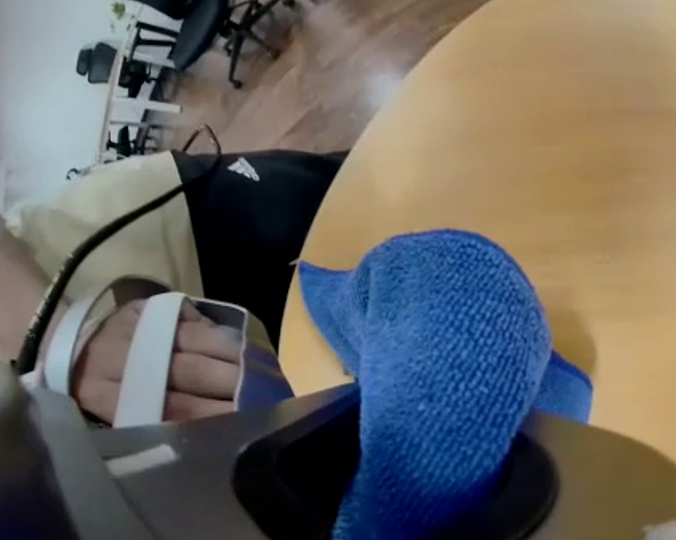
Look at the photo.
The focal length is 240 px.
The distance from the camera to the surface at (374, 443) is 6.4 cm.
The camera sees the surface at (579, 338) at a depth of 8.2 cm.
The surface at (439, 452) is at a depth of 5.2 cm.
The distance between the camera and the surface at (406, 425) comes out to 5.9 cm.
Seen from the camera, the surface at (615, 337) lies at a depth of 6.8 cm.
